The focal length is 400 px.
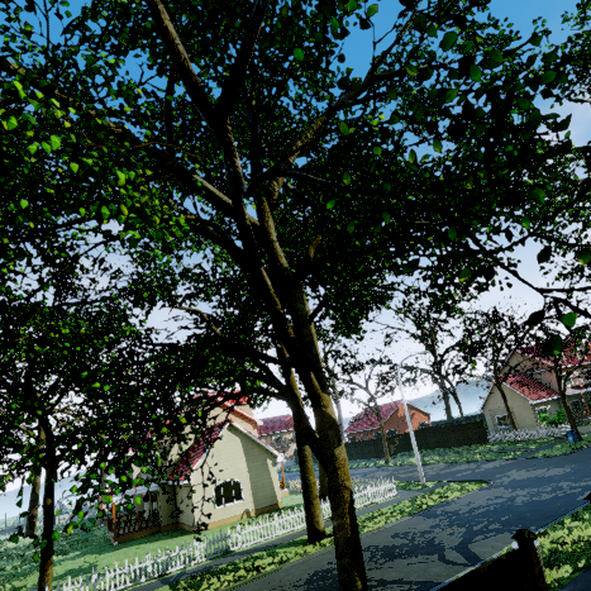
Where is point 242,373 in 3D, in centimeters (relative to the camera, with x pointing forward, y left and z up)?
(1288, 162, -256)

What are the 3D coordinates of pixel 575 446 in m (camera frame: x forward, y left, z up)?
(26.92, -20.48, -11.08)

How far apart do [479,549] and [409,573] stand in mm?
2601

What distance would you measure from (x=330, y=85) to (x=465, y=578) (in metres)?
14.6

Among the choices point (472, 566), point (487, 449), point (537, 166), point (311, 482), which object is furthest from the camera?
point (487, 449)

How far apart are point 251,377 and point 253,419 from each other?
21.9 metres

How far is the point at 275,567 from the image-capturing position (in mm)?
15274

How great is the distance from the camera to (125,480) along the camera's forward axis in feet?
25.2

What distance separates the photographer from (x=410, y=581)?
1099 cm

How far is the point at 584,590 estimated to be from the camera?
8034 mm

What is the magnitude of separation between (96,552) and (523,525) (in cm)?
2576

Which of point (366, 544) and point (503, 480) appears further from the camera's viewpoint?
point (503, 480)

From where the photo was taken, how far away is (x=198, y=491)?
25833mm

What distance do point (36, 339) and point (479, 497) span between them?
65.5 ft

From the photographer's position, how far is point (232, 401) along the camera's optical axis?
113ft

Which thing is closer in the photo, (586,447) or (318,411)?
(318,411)

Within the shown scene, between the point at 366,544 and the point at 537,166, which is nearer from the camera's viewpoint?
the point at 537,166

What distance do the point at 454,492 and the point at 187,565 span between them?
46.2ft

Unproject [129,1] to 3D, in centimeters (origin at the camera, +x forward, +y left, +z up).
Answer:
(1294, 466, 835)

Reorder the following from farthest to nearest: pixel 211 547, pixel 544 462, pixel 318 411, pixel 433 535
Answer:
pixel 544 462, pixel 211 547, pixel 433 535, pixel 318 411

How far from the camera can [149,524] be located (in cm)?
3066

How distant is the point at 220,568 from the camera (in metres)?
16.4

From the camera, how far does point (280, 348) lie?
20.4 m
